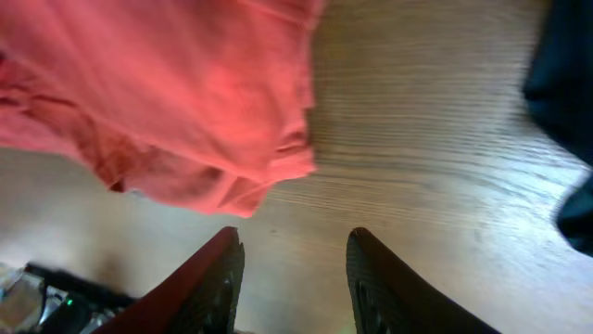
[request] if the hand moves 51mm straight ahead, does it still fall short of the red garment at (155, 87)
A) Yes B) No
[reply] A) Yes
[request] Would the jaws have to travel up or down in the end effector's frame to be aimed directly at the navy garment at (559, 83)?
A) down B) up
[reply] B) up
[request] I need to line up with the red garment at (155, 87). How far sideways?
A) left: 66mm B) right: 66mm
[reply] A) left: 66mm
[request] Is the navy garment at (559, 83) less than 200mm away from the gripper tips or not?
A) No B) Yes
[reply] B) Yes
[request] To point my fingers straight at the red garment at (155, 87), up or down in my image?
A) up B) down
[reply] A) up
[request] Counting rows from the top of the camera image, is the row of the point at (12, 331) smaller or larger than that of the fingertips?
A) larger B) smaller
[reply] A) larger
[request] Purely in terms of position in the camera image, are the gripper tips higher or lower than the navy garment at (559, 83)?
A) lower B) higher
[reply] A) lower
